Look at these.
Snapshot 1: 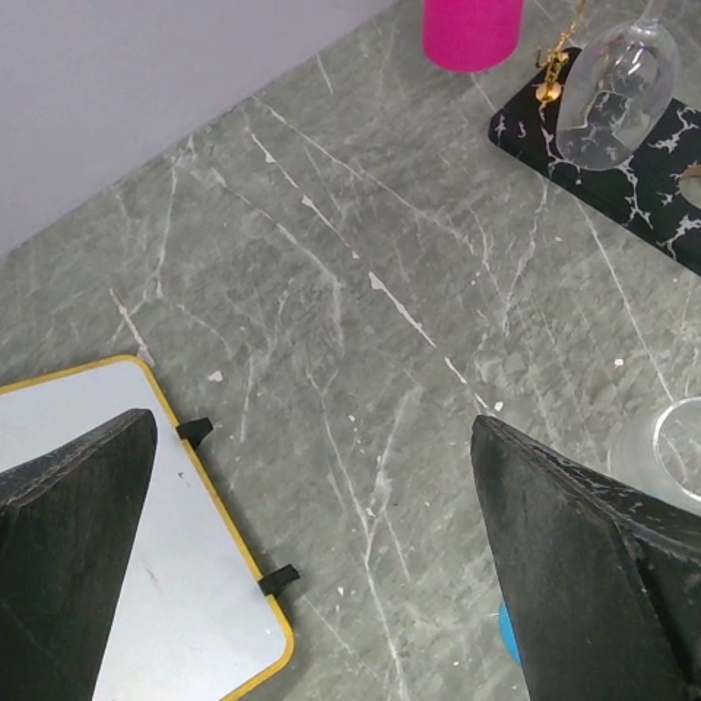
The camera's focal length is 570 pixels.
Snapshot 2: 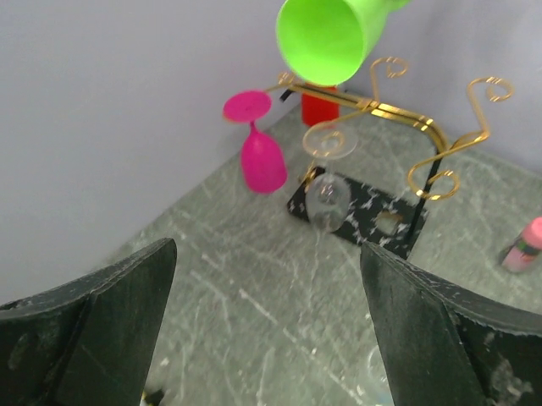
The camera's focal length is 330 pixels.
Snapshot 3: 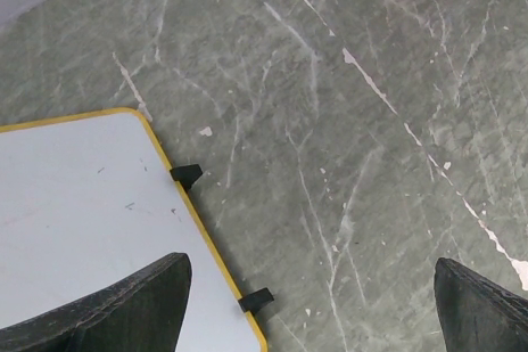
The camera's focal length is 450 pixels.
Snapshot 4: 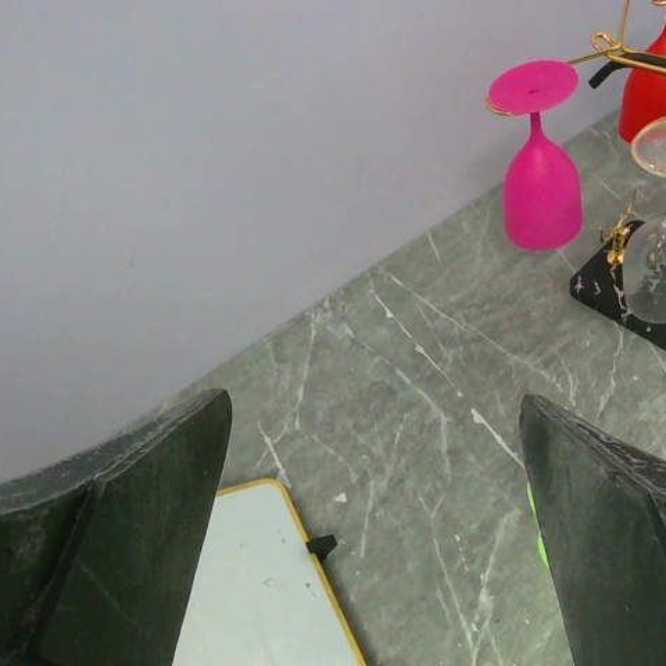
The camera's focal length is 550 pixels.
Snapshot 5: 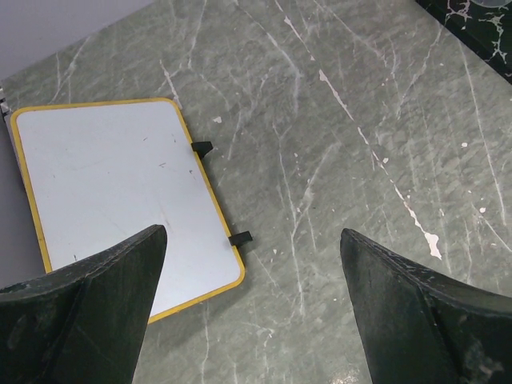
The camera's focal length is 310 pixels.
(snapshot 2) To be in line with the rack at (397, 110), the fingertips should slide 17.4 centimeters right.
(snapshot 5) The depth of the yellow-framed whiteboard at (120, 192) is 38.9 centimeters.
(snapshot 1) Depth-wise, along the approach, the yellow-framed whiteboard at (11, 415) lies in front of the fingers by 17.3 centimeters.
